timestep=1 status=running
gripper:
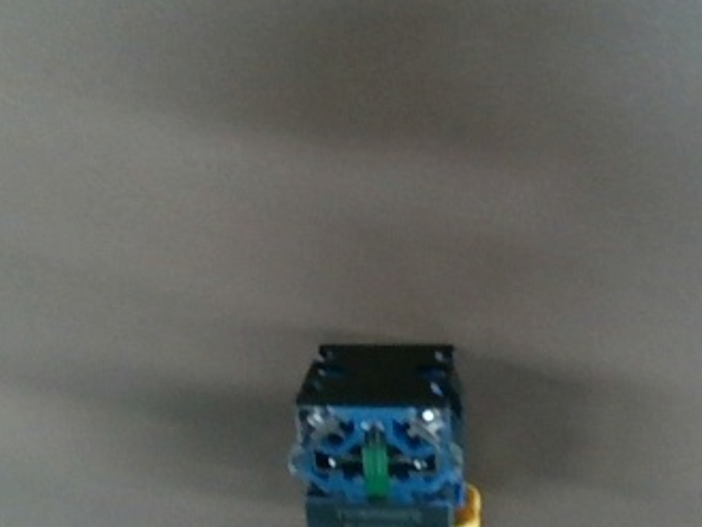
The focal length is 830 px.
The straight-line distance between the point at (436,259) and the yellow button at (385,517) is 6 centimeters.
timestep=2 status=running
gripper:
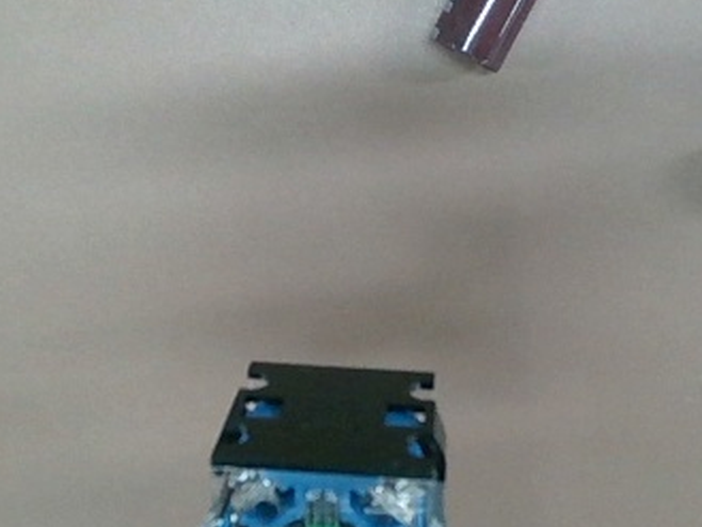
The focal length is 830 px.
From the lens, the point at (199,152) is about 35 centimeters away.
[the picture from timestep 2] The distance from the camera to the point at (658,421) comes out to 37 centimeters.
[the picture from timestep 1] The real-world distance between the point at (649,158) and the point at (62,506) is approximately 17 centimeters.
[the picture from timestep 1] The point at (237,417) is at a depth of 21 centimeters.
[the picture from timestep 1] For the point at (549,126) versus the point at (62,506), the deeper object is the point at (62,506).
